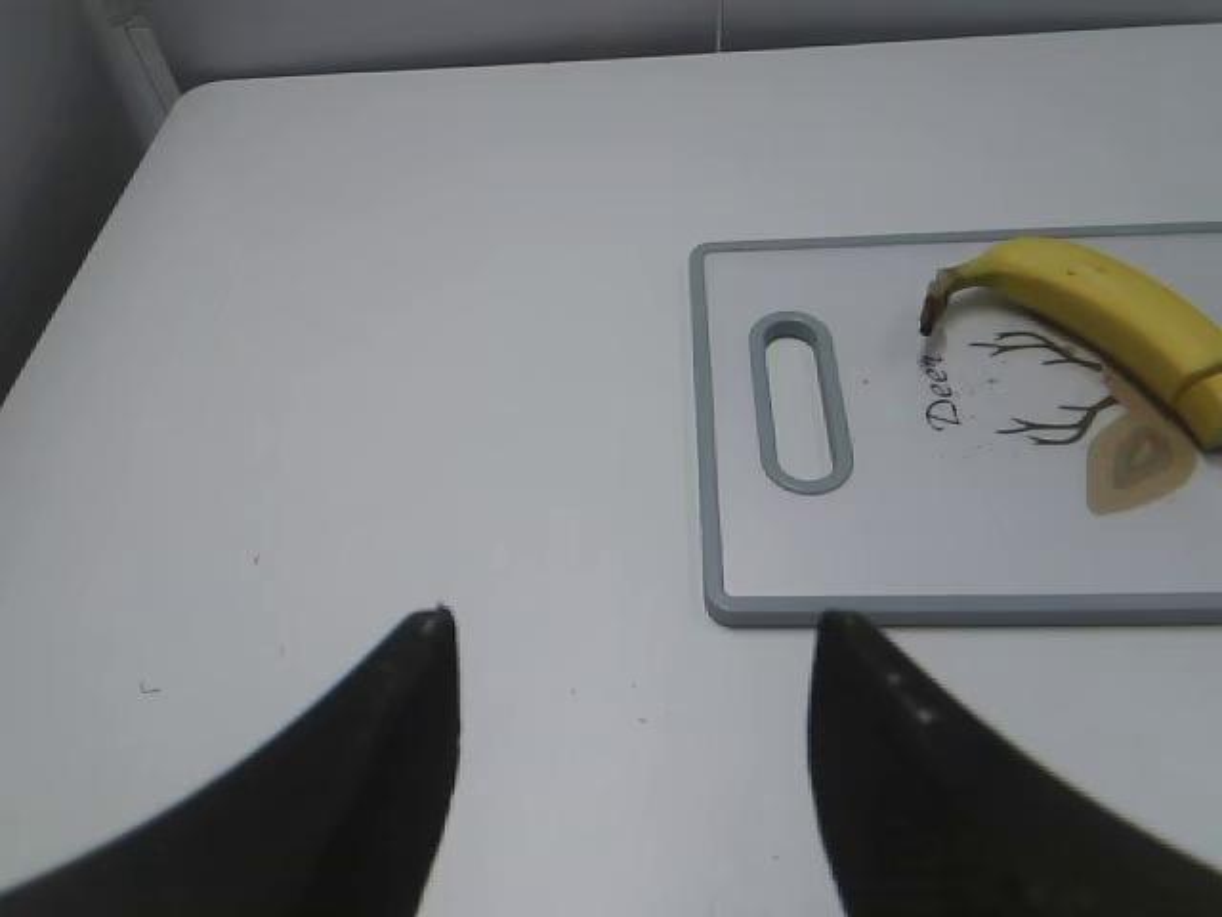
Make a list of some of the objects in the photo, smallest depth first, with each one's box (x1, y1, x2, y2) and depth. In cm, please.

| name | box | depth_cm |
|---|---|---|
| white cutting board | [691, 224, 1222, 627] | 39.0 |
| yellow banana | [920, 237, 1222, 449] | 41.0 |

